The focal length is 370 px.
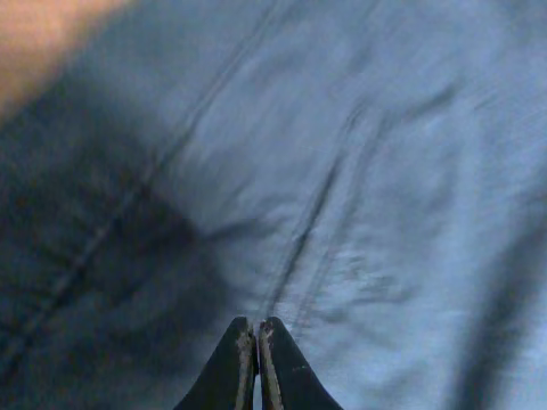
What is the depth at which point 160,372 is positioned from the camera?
0.12 m

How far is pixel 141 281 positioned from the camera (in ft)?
0.39

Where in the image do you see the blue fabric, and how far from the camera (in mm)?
[391, 171], 172 mm

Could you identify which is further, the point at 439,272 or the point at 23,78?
the point at 439,272

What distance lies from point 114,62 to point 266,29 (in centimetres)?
6.2

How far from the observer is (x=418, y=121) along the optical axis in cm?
18.4

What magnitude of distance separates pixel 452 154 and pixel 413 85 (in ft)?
0.13

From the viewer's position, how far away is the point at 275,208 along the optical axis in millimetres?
143

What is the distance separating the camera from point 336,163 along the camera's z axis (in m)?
0.16

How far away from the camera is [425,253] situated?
17.5 centimetres

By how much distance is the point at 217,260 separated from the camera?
13.1cm

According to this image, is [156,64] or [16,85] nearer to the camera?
[16,85]

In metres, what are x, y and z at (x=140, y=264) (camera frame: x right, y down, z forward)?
(-0.043, 0.019, 0.118)

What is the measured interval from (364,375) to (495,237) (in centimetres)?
10.7

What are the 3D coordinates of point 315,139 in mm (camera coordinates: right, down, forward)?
(17, -27, 155)

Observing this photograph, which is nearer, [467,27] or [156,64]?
[156,64]

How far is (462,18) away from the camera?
0.21 meters

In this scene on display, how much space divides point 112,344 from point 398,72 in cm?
16.8
